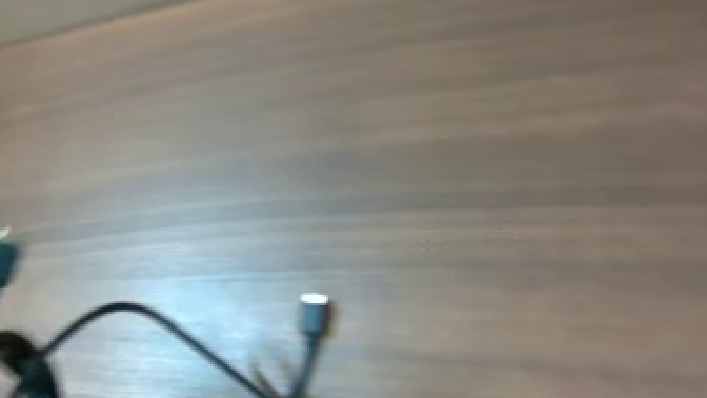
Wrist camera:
Please determine whether pixel (x=554, y=83) is closer to the camera than pixel (x=116, y=158).
Yes.

Give me the range from the camera to pixel (x=297, y=15). Roughly is fine. Don't use digits.
Fifty-nine centimetres.

Estimate how far pixel (x=116, y=158) lies from pixel (x=554, y=83) in the physical scene. Roughly is fine. Don't use digits.
Thirty-seven centimetres.

Estimate how far from the lens pixel (x=579, y=60) is. Roughly is fine. Don't use digits.
Forty-seven centimetres.

Can you estimate how far pixel (x=579, y=60) is from pixel (x=329, y=148)? Roughly is fine. Don't use digits.
Eighteen centimetres.

Taking depth into account, what's the distance between pixel (x=146, y=140) and pixel (x=297, y=15)? Roughly is fine. Don't use digits.
Seventeen centimetres.

Report the depth difference of pixel (x=146, y=140) with respect to pixel (x=413, y=110). Roughly is fine. Don't use digits.
Nine centimetres.

